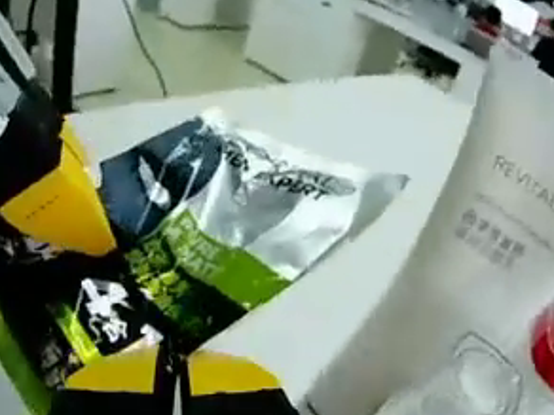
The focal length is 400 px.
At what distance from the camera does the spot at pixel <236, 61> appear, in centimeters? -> roughly 296.3 cm
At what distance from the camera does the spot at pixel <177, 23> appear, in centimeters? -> roughly 335.9 cm
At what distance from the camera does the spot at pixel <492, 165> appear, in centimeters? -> roughly 10.0 cm
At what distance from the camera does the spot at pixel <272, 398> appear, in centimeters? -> roughly 8.3 cm
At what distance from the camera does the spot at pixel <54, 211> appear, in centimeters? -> roughly 10.5 cm
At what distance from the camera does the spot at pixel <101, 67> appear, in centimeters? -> roughly 186.3 cm
